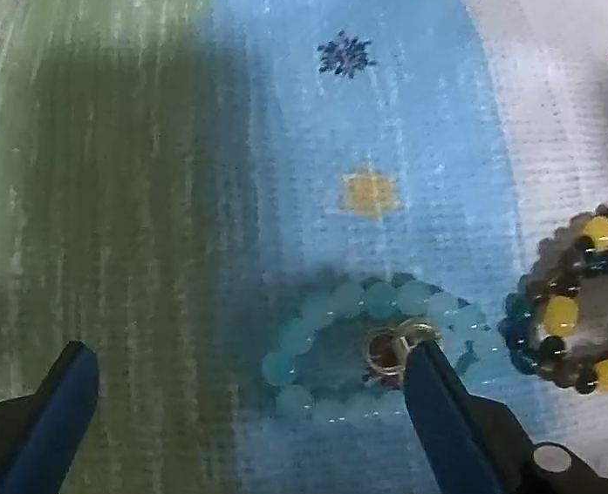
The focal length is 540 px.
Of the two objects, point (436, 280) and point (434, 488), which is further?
point (436, 280)

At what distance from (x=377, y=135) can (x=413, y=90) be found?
0.087ft

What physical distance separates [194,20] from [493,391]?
0.182 metres

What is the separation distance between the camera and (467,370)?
0.175 meters

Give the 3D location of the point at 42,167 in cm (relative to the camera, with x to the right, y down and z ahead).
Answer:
(-9.3, -2.8, 17.4)

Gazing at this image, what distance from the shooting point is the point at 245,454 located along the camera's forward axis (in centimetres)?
15.5

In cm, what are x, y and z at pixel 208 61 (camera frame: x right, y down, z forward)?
(-3.6, -7.2, 19.7)

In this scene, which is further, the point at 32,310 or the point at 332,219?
the point at 332,219

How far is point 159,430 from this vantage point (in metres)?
0.153

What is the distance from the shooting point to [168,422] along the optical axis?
0.507 ft

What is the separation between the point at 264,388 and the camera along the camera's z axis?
0.163 m

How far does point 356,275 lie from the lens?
0.589ft

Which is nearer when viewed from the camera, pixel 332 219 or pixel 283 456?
pixel 283 456

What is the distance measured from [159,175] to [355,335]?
0.086 metres

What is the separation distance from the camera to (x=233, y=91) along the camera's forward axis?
0.194 metres

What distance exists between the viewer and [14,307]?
0.516 feet

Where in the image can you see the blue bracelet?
(370, 341)

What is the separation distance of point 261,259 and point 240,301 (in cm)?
1.6
